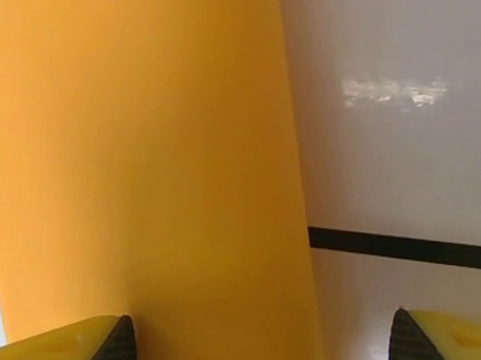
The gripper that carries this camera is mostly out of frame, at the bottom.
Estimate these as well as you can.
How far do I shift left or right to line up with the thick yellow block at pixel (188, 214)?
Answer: My estimate is 1.2 cm to the left.
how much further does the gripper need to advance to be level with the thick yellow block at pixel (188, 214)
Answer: Looks like 0.5 cm.
